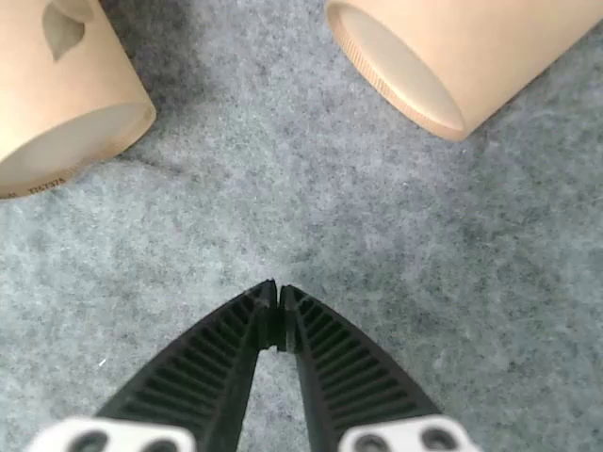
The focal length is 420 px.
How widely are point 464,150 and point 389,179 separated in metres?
0.025

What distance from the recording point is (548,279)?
0.422 ft

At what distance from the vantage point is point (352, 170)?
138mm

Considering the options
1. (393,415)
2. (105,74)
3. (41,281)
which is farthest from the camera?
(41,281)

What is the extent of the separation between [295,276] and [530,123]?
89 millimetres

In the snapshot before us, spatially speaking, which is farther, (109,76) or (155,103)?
(155,103)

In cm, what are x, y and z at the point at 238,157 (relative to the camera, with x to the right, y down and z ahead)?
(-2.4, -2.3, 14.1)

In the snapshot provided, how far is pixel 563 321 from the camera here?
12.7 centimetres

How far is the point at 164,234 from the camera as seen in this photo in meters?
0.140

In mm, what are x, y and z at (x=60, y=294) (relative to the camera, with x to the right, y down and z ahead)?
(-82, 22, 140)

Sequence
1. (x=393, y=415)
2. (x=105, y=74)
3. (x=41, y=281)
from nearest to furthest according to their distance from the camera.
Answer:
1. (x=393, y=415)
2. (x=105, y=74)
3. (x=41, y=281)

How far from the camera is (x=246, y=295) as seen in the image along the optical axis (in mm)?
117

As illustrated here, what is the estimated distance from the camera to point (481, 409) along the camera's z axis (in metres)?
0.126

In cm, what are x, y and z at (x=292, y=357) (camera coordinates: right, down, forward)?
(-0.6, 3.9, 12.8)

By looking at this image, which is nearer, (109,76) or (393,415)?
(393,415)

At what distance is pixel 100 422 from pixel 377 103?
116 mm

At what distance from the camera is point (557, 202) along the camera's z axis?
0.131 meters

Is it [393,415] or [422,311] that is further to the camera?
[422,311]

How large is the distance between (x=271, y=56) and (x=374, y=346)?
0.330ft

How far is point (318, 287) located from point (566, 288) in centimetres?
7.5

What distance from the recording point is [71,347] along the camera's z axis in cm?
13.8

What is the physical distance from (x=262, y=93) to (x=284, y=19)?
0.027 metres

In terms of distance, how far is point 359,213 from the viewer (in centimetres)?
13.6
